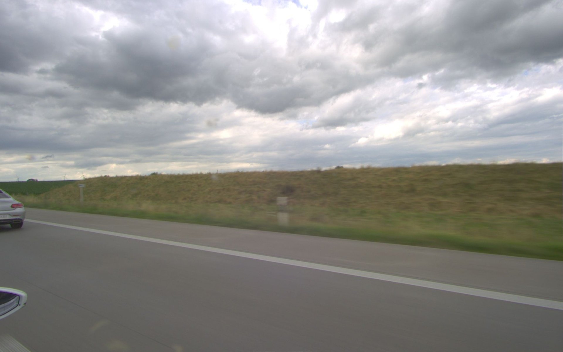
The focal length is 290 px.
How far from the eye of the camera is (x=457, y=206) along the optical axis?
2256 centimetres

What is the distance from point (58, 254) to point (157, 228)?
3.73 meters

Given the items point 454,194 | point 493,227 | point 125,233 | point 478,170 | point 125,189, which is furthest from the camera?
point 125,189

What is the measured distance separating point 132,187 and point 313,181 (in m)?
32.0

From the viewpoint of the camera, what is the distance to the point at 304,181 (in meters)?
33.9

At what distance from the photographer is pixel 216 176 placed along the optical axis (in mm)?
42300

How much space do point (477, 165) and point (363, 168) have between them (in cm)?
1068

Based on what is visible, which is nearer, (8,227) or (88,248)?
(88,248)

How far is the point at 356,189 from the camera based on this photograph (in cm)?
2896

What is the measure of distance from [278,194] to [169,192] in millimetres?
17987

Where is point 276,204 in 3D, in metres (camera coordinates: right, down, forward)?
(-0.53, 2.29, 30.28)

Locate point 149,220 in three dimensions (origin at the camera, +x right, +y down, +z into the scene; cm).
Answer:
(-551, 158, 1203)

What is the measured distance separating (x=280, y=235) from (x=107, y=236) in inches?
197

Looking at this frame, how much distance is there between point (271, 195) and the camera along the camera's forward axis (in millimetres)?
32350

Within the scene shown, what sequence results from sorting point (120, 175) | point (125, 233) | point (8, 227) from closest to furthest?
1. point (125, 233)
2. point (8, 227)
3. point (120, 175)

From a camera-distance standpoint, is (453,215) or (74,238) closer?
(74,238)

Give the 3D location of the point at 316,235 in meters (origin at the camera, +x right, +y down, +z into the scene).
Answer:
(1.01, 1.52, 8.33)

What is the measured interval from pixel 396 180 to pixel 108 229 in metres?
25.6

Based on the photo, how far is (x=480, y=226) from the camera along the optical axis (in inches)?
652

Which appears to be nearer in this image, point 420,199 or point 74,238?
point 74,238

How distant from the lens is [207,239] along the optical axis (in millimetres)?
7846

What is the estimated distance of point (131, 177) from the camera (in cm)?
5341

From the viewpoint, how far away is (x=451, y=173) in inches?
1068
